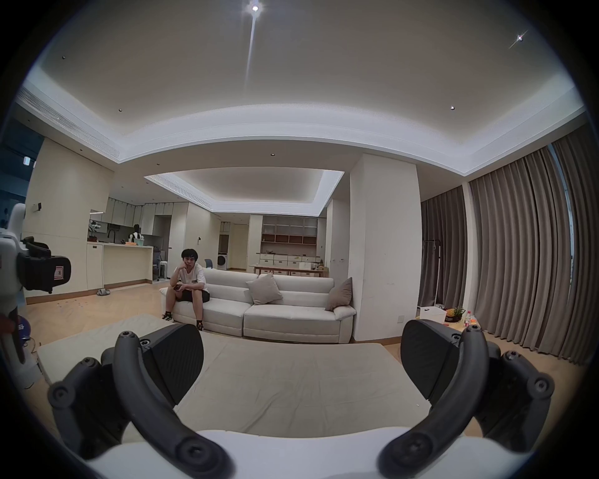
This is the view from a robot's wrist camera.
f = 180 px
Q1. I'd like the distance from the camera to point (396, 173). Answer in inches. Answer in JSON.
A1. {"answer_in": 76.3}

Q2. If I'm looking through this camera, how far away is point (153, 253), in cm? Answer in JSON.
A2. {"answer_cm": 417.7}

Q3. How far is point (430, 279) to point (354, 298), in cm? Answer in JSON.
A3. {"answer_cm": 224.8}

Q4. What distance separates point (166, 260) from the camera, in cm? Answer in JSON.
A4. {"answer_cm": 470.6}

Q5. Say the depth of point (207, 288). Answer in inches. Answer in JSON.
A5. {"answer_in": 97.0}

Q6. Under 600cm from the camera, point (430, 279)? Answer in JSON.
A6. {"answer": true}

